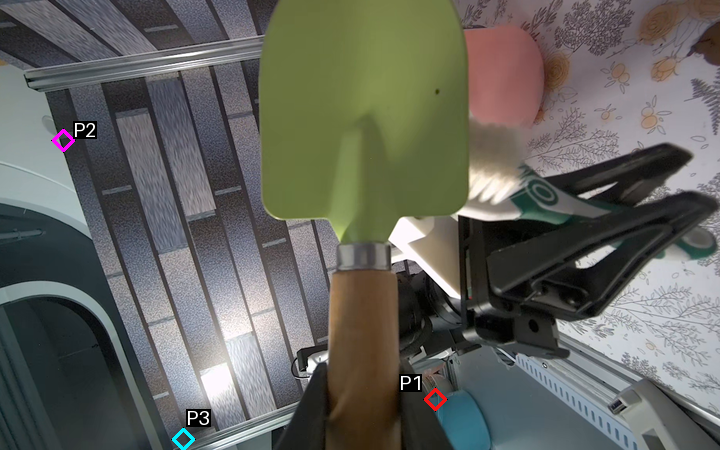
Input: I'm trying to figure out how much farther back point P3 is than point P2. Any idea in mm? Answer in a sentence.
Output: Subtracting the depth of point P2 from that of point P3 gives 125 millimetres.
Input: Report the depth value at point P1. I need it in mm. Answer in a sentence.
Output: Point P1 is at a depth of 814 millimetres.
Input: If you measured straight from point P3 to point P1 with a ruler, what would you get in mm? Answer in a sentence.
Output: Measured point to point, point P3 and point P1 are 778 millimetres apart.
